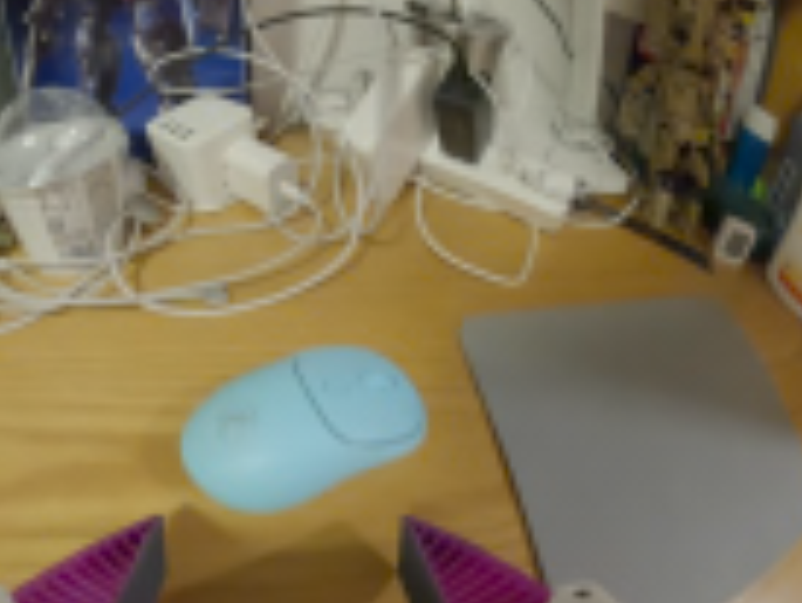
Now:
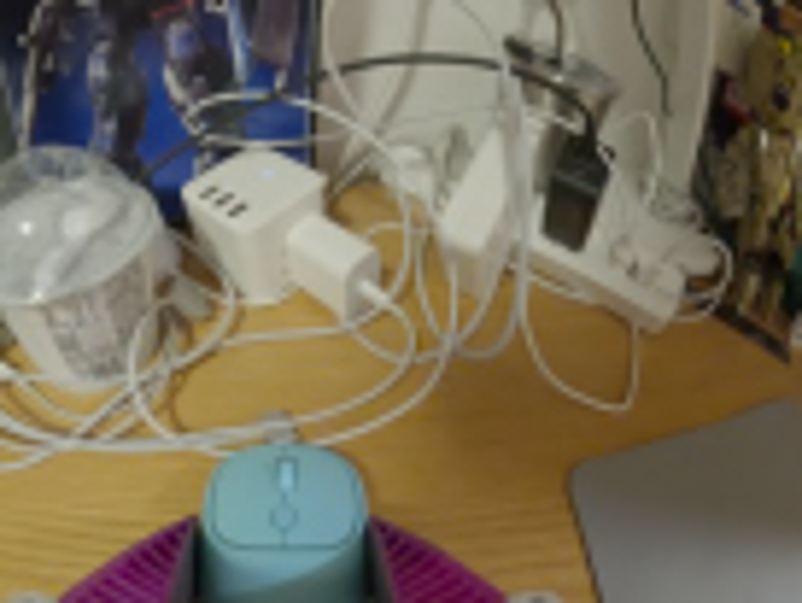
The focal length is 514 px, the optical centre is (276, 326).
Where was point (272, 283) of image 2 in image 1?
[215, 193]
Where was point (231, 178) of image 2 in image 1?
[183, 114]
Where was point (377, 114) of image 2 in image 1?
[308, 75]
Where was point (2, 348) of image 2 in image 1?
[3, 250]
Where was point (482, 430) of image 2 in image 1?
[381, 290]
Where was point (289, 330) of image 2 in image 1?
[228, 226]
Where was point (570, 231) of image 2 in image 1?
[462, 146]
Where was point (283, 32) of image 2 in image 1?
[222, 4]
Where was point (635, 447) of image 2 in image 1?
[525, 309]
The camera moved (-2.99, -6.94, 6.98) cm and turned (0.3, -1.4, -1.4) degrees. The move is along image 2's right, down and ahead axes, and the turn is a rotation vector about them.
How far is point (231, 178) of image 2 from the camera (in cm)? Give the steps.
Same point in image 1: (183, 114)
Lens distortion: too large to triangulate
Estimated depth ~ 27.7 cm
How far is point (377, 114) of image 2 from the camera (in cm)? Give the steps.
Same point in image 1: (308, 75)
Lens distortion: too large to triangulate
Estimated depth ~ 36.3 cm
